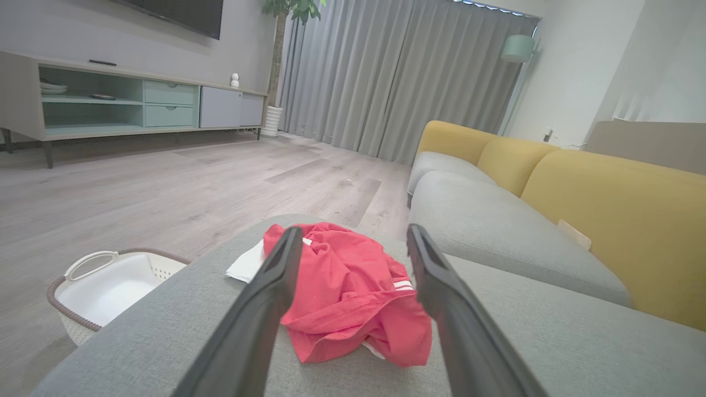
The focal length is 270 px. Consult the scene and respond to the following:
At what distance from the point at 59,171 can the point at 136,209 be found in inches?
23.04

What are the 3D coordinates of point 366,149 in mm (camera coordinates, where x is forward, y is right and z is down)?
(3892, 190, -880)

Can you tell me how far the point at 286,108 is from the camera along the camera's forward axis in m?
3.958

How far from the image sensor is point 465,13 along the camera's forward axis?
319.5cm

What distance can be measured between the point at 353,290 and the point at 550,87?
2.920 meters

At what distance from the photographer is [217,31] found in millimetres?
2322

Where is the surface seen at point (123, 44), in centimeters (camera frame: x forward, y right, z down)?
(170.7, -152.7, -110.9)

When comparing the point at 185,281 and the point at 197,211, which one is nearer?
the point at 185,281

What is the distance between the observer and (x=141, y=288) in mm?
643

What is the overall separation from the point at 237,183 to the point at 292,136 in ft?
7.651

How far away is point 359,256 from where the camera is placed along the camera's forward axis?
37.3 centimetres

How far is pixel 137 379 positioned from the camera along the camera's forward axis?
0.695 feet

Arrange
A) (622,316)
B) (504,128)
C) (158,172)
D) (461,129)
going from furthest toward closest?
(504,128) > (461,129) > (158,172) > (622,316)

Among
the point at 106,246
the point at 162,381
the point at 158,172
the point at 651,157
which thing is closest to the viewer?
the point at 162,381

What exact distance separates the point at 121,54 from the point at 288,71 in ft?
7.800

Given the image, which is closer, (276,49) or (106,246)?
(106,246)

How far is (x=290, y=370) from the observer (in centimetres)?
24.2

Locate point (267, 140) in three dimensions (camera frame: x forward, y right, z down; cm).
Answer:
(313.3, -99.6, -82.0)

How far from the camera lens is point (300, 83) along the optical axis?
3819 mm

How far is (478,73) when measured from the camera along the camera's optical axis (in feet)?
10.985

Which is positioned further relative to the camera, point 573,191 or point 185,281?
point 573,191

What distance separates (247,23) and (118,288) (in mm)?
3143

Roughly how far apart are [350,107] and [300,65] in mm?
914
